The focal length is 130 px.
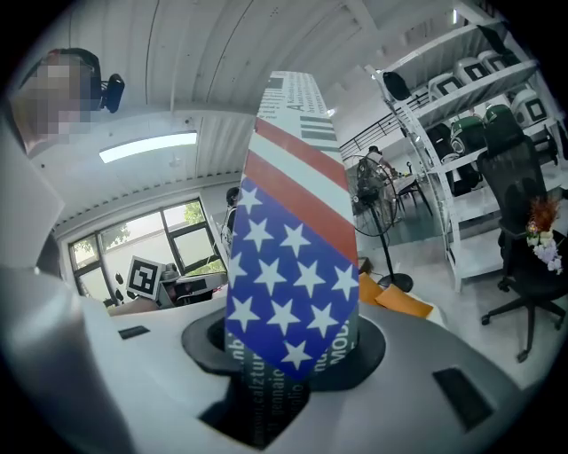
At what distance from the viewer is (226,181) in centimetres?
315.2

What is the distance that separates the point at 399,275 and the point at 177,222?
4.151 metres

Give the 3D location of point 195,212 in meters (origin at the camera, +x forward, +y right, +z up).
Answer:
(2.962, -2.145, 0.325)

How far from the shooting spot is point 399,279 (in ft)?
3.715

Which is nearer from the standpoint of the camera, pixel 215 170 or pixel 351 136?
pixel 215 170

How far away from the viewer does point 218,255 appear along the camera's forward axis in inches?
118.97

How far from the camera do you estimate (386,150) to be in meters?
4.819

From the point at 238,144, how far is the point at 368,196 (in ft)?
8.148

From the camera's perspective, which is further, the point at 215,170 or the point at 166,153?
the point at 215,170

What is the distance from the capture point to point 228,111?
1.385m

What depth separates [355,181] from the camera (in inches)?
45.74

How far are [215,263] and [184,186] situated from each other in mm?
1911

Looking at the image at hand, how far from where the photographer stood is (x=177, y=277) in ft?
0.738

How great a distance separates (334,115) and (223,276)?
27.986 feet

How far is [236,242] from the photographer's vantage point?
69mm

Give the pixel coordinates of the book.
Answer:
(294,266)

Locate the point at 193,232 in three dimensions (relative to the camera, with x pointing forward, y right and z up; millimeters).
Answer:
(2845, -2108, -172)
